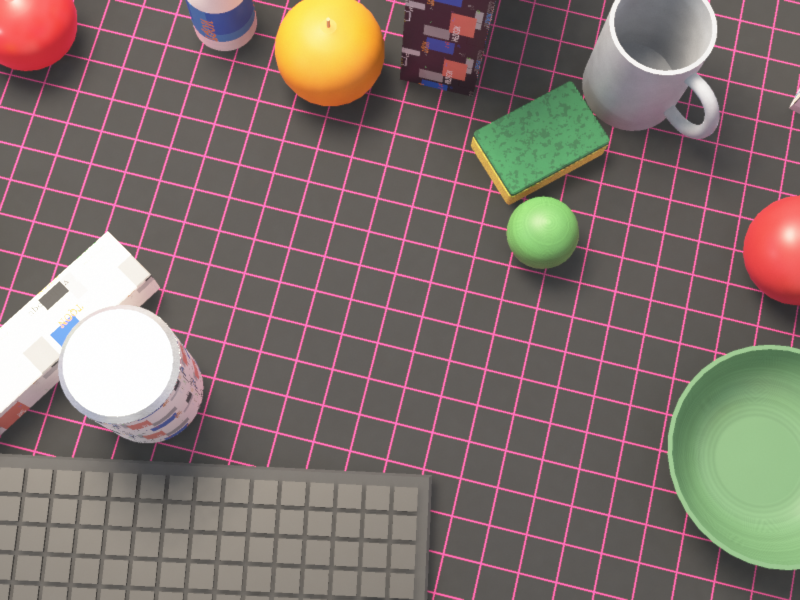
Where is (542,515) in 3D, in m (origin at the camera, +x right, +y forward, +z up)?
(0.099, 0.772, -0.149)

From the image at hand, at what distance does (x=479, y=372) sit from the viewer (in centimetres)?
79.5

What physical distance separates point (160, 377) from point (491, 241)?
0.27 m

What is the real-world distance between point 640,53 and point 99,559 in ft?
1.77

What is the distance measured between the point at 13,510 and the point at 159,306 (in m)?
0.17

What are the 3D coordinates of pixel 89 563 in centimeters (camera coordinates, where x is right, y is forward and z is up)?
(-20.6, 73.8, -17.5)

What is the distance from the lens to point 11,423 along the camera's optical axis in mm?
772

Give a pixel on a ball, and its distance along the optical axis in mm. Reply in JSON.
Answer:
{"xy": [542, 232], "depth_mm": 769}

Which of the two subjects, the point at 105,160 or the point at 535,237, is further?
the point at 105,160

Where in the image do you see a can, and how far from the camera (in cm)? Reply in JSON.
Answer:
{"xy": [130, 374], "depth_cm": 67.6}

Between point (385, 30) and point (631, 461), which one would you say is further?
point (385, 30)

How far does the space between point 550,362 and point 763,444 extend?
159 mm

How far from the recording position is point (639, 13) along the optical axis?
31.92 inches

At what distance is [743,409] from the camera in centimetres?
79.0

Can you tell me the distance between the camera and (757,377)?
2.570 feet

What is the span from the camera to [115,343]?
0.68m

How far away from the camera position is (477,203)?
825mm

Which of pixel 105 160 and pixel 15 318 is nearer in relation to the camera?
pixel 15 318

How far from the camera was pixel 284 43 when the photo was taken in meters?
0.79
